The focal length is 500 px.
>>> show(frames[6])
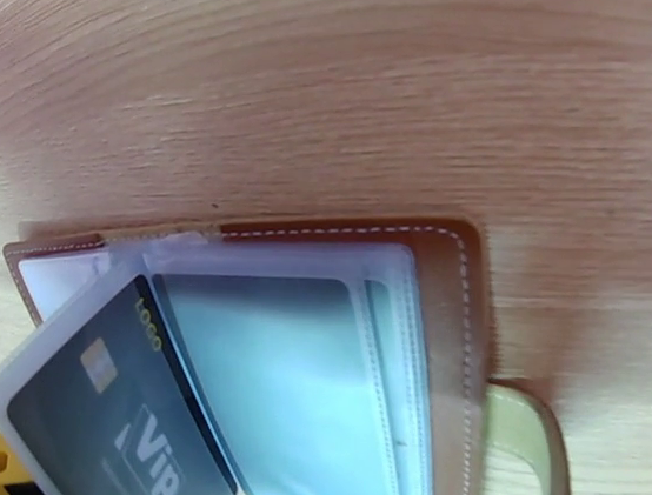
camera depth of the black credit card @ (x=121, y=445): 11cm
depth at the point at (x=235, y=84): 10cm
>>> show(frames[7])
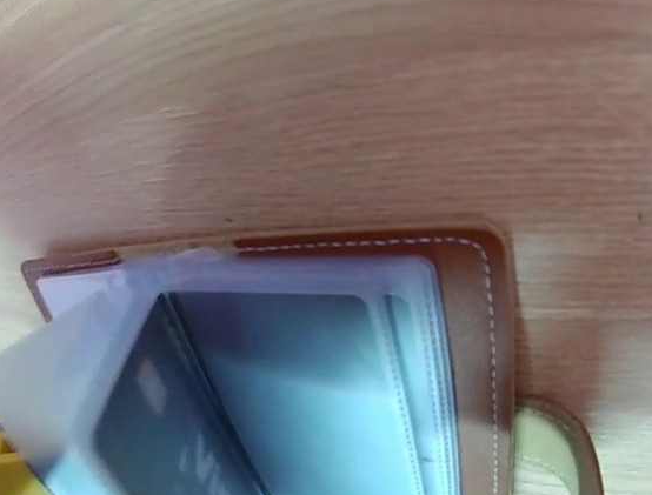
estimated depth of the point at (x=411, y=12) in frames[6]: 8cm
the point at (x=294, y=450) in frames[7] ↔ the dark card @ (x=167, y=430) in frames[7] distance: 4cm
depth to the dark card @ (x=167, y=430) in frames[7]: 11cm
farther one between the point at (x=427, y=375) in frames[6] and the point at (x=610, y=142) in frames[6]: The point at (x=427, y=375) in frames[6]
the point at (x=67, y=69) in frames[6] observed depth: 11cm
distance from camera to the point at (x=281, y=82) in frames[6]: 9cm
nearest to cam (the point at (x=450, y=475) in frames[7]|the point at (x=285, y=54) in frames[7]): The point at (x=285, y=54) in frames[7]
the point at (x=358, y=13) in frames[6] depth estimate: 8cm
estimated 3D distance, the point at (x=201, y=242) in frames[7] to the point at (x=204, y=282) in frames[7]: 1cm
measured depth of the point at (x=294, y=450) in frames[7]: 13cm
